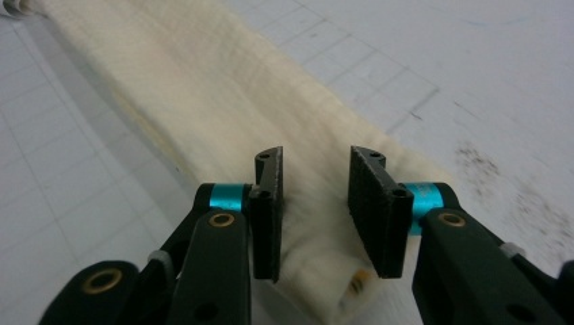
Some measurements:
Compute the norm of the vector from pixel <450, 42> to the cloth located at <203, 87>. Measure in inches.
5.4 in
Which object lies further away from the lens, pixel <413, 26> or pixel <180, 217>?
pixel <413, 26>
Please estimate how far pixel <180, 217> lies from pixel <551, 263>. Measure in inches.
5.2 in
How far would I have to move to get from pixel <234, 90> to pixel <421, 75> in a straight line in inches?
3.8 in
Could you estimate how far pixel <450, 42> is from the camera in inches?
6.5 in
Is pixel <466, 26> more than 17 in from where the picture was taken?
no
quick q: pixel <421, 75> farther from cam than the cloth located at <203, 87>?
yes
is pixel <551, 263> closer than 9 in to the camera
yes
